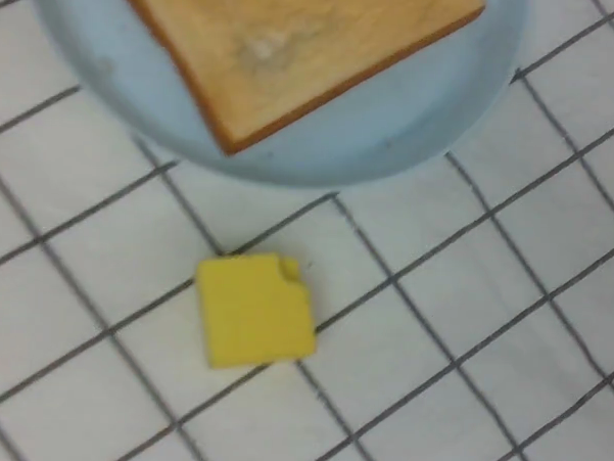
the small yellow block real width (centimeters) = 3.6
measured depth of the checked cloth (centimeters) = 33.5
